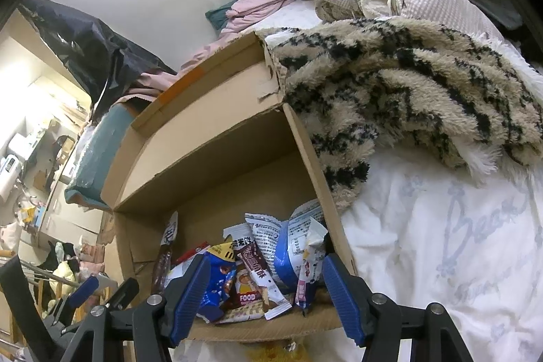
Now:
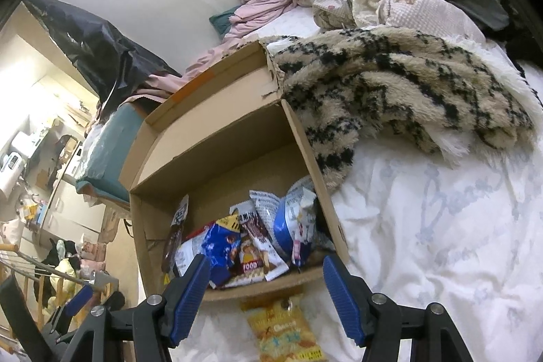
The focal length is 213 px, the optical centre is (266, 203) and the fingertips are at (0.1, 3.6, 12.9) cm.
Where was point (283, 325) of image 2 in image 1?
out of view
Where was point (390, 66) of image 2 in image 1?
[414, 64]
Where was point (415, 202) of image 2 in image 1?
[437, 228]
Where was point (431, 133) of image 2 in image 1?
[459, 146]
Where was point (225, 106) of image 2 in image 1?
[215, 109]
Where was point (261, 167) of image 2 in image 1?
[260, 181]
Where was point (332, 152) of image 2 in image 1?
[343, 165]
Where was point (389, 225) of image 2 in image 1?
[410, 258]
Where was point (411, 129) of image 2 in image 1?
[436, 140]
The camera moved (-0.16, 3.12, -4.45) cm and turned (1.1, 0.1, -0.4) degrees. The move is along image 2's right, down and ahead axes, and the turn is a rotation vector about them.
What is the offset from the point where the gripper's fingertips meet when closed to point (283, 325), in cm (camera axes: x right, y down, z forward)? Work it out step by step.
Match in image 1: out of view, so can't triangulate
Estimated depth ≈ 21.0 cm
Right of the camera ≈ 1.9 cm
Down from the camera ≈ 13.7 cm
Offset = (right, down, depth) - fingertips = (1.9, 13.7, 21.0) - (0.1, 3.6, 12.9) = (1.8, 10.1, 8.1) cm
Between the fingers? no
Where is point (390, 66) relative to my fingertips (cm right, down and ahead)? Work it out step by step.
Match in image 1: (414, 64)
Lens distortion: too large to triangulate
Estimated depth ≈ 18.8 cm
Right of the camera ≈ 15.2 cm
Down from the camera ≈ -16.7 cm
Offset = (right, down, depth) - fingertips = (15.2, -16.7, 18.8) - (0.1, 3.6, 12.9) = (15.1, -20.3, 5.9) cm
Between the fingers? no
